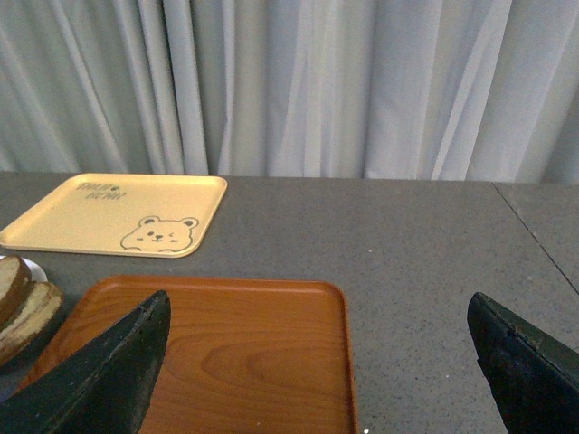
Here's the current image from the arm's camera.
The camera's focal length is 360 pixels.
how much do i slide the jaws over and up or down so they're lined up on the bread near (42, 302)
Answer:
Left 24.9cm, down 17.3cm
Estimate how much forward motion is left before the fingertips draw even with the bread near (42, 302).
Answer:
18.4cm
